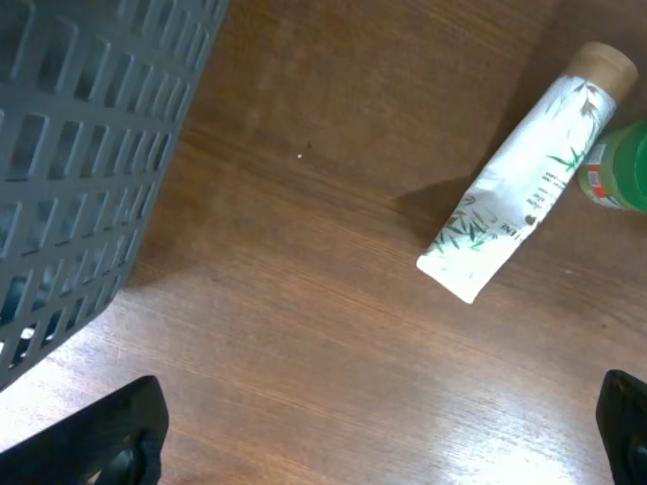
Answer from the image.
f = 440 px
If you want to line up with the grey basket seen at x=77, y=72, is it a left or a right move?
left
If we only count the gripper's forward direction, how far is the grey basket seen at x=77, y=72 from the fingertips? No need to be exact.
12 cm
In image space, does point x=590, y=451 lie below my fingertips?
yes
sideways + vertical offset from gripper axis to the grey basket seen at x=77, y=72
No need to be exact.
13 cm to the left and 6 cm up
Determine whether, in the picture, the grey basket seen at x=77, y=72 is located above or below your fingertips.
above
